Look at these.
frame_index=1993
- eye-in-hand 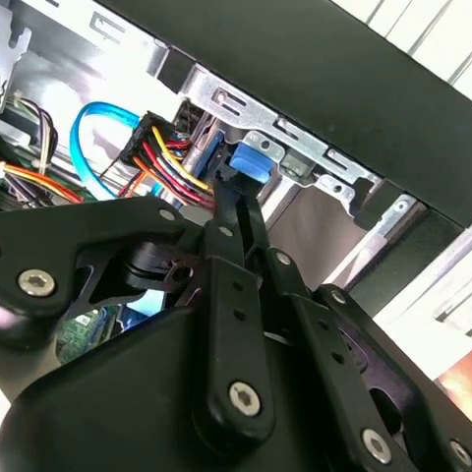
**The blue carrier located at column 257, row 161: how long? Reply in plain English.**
At full length, the blue carrier located at column 257, row 161 measures close to 1.7 cm.

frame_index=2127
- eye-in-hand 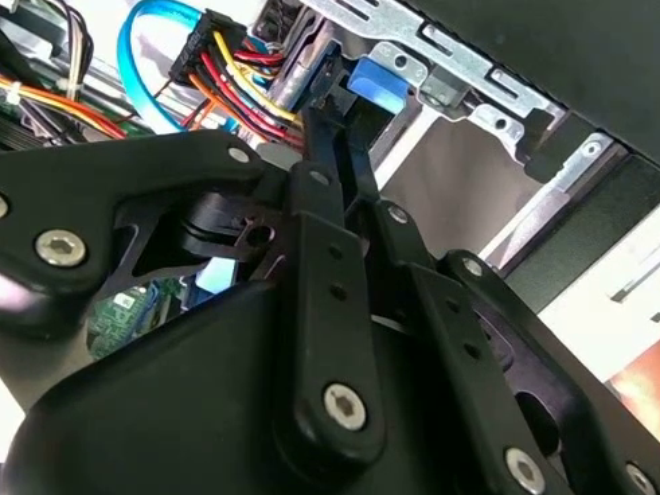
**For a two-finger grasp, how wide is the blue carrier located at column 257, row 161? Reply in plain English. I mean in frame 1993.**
The true width of the blue carrier located at column 257, row 161 is 1.0 cm.

